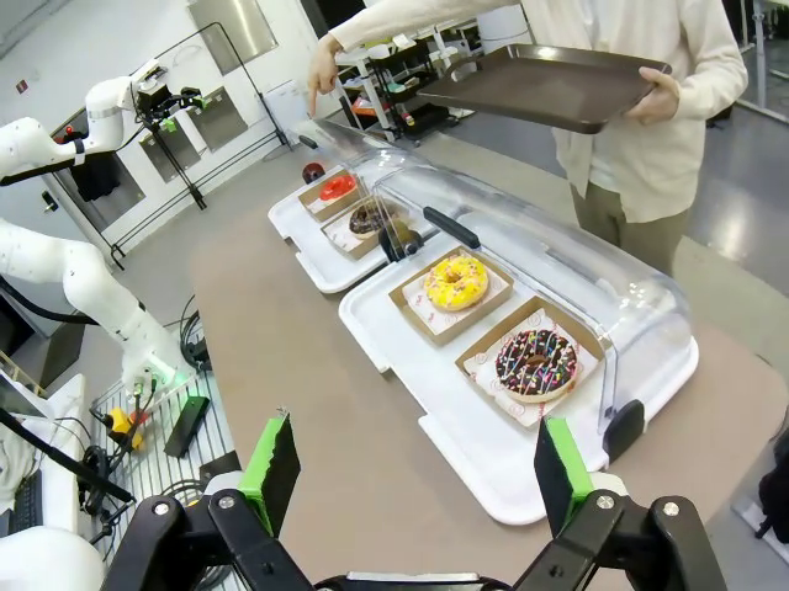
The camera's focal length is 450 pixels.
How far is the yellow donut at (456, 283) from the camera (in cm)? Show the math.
Real span ≈ 8.7 cm
Opposite edges: (428, 294), (484, 272)
Apparent span = sqrt((484 - 428)^2 + (294 - 272)^2) = 60 px
Distance from the camera = focal length * real span / apparent span = 450 * 8.7 / 60 = 65.2 cm
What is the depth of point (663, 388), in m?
0.41
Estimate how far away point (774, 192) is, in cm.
159.4
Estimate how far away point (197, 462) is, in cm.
81.0
